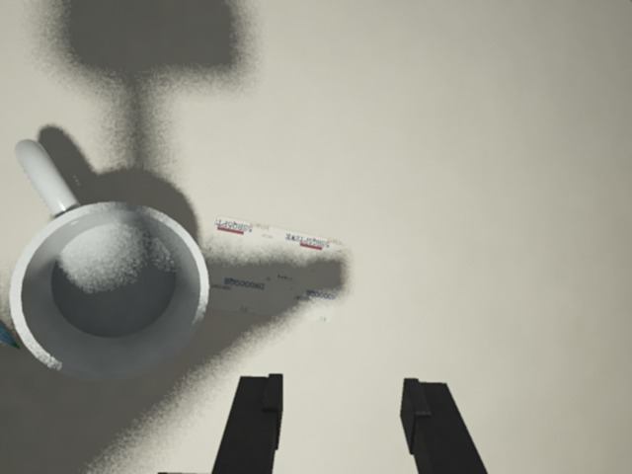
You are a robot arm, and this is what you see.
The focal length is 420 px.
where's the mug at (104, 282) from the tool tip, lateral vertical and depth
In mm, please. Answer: left 119 mm / up 2 mm / forward 86 mm
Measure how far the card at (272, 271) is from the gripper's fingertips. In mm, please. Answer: 134 mm
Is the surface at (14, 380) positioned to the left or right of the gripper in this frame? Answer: left
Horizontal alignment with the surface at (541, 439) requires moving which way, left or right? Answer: right
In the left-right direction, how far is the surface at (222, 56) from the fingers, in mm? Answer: left 66 mm
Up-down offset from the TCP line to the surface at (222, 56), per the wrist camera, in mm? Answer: up 118 mm
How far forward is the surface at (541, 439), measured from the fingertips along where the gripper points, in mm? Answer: 180 mm
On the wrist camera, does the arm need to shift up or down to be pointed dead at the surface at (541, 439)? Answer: down
